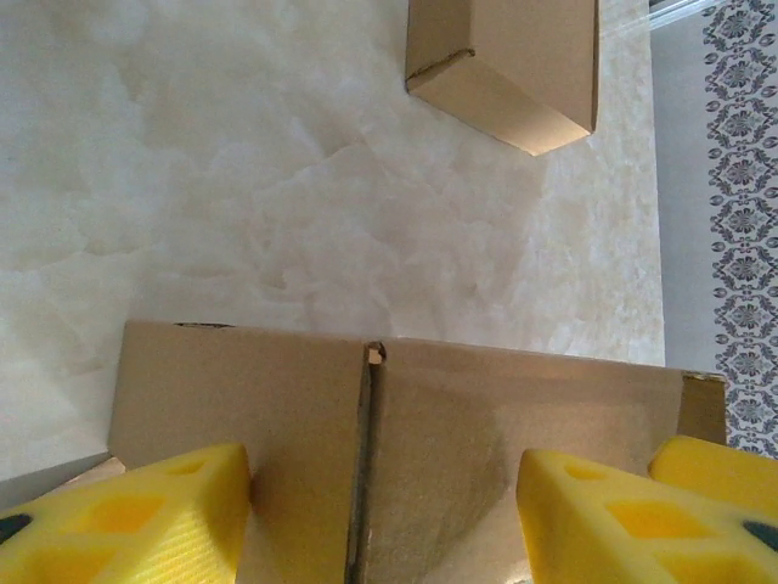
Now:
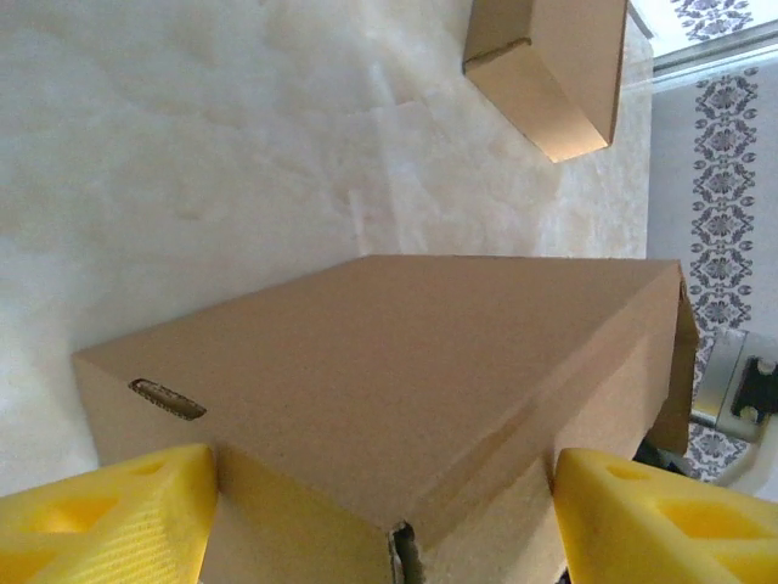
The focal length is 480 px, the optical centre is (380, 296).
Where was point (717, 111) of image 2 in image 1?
[729, 41]
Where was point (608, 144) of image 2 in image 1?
[590, 131]
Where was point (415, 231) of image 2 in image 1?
[371, 290]
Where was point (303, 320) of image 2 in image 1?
hidden
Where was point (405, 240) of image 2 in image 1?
[360, 303]
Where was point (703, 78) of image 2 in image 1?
[709, 5]
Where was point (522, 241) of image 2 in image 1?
[505, 254]
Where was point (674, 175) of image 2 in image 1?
[684, 122]
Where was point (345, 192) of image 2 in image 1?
[279, 277]
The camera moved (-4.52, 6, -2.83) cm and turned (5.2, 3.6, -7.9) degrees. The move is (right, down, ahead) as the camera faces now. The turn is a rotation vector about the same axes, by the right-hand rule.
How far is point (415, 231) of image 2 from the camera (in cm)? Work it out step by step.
In image 1: (371, 290)
Lens distortion: small
Corrected for the turn = (371, 290) rotated by (-5.2, -3.6, 7.9) degrees = (339, 330)
Parallax in y = 330 − 231 = 99 px
Pixels from centre = 330 − 296 = 34 px
Depth = (focal length × move down − pixels from centre × move ahead) ÷ parallax = (480 × 6 − 34 × (-2.83)) ÷ 99 = (2880 − (-96.22)) ÷ 99 = 2976.22 ÷ 99 = 30.1 cm
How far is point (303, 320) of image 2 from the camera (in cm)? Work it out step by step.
In image 1: hidden, so can't triangulate
Estimated depth ≈ 16.6 cm
